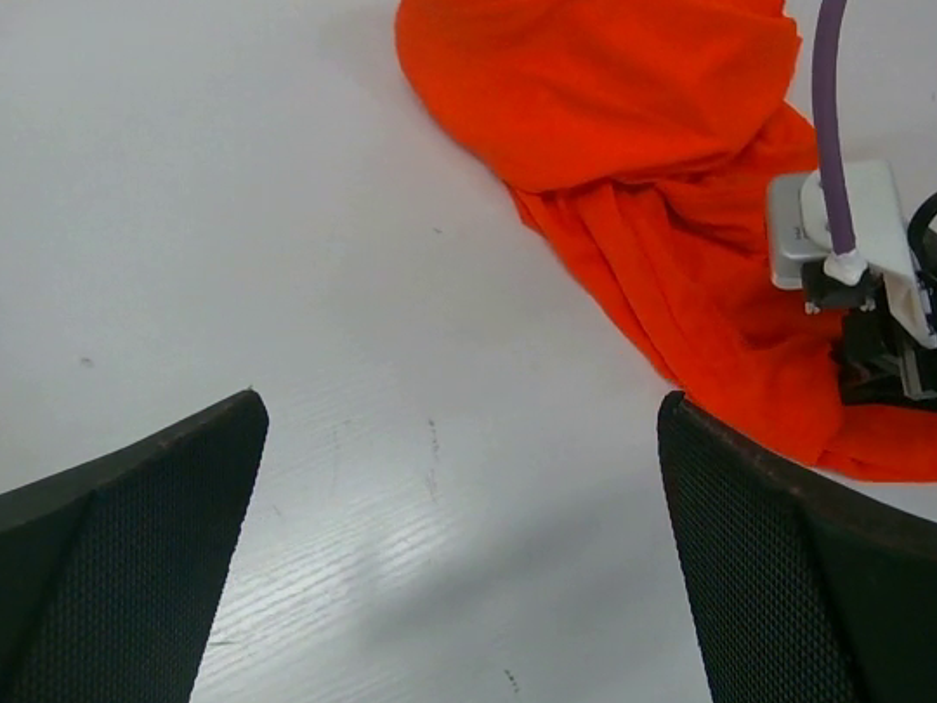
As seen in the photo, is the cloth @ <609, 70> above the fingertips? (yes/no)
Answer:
Yes.
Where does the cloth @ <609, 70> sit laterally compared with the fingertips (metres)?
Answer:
Roughly 0.073 m to the right for the cloth @ <609, 70>.
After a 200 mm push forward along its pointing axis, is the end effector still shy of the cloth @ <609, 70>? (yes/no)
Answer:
Yes
